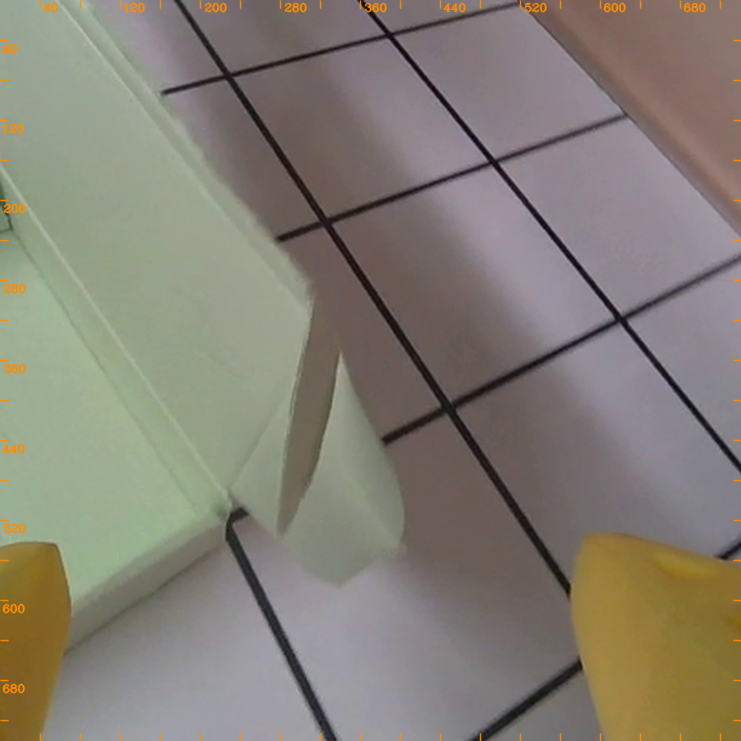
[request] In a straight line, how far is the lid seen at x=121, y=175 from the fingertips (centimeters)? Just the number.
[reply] 10.2
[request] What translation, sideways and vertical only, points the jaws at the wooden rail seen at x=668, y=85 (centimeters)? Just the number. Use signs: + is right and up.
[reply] +20.4, +0.6
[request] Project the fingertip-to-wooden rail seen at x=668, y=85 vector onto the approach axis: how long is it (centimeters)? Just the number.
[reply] 35.2
